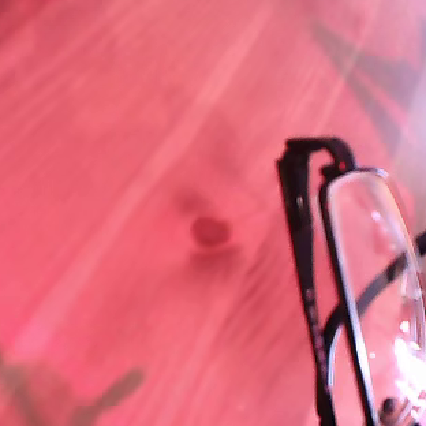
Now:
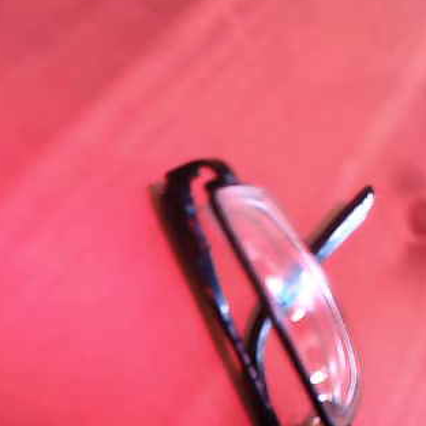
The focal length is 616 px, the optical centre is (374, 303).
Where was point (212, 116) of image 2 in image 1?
[2, 149]
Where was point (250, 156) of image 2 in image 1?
[39, 181]
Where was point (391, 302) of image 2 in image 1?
[178, 299]
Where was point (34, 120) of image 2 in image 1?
out of view
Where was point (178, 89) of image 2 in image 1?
out of view
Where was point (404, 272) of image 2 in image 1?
[190, 275]
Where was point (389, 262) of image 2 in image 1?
[175, 267]
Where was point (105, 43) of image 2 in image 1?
out of view
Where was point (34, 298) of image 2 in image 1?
out of view
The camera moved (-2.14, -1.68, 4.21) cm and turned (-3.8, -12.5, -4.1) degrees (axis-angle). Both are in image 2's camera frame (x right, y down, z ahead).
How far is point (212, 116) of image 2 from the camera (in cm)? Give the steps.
In image 1: (2, 149)
Lens distortion: small
With the camera's turn undone = (2, 149) rotated by (3.8, 12.5, 4.1) degrees = (173, 102)
Shift in x = 173 - 212 = -39 px
Pixels from centre = 173 - 374 = -201 px
Depth = (focal length × move right - pixels from centre × move ahead) / shift = (616 × (-2.14) - (-201) × 4.21) / (-39) = (-1318.24 - (-846.21)) / (-39) = -472.03 / (-39) = 12.1 cm
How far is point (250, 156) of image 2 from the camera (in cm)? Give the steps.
In image 1: (39, 181)
Lens distortion: small
With the camera's turn undone = (39, 181) rotated by (3.8, 12.5, 4.1) degrees = (203, 133)
Shift in x = 203 - 250 = -47 px
Pixels from centre = 203 - 374 = -171 px
Depth = (focal length × move right - pixels from centre × move ahead) / shift = (616 × (-2.14) - (-171) × 4.21) / (-47) = (-1318.24 - (-719.91)) / (-47) = -598.33 / (-47) = 12.7 cm
